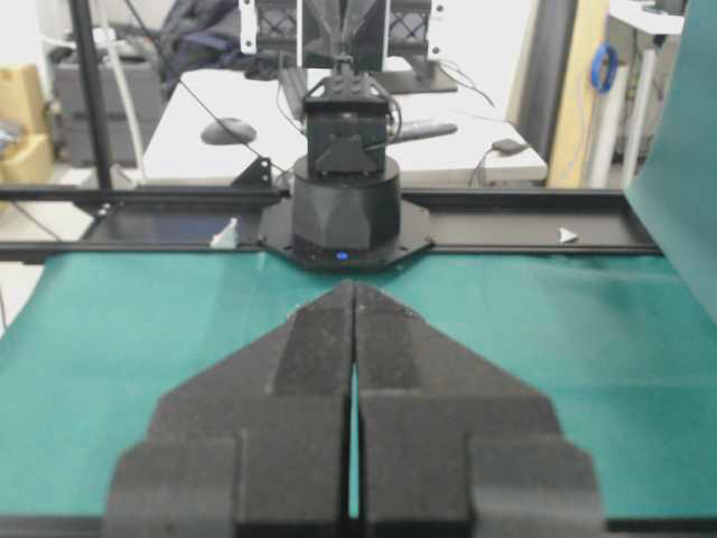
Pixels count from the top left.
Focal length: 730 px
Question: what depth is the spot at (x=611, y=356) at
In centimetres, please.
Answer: roughly 65.3 centimetres

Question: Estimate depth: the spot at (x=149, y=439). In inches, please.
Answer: roughly 3.3 inches

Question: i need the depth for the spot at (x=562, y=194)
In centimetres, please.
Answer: roughly 94.2 centimetres

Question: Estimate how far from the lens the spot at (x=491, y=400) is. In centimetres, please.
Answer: roughly 9.3 centimetres

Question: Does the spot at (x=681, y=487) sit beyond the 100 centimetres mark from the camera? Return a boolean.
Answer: false

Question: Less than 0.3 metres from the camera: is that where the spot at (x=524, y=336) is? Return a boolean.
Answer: false

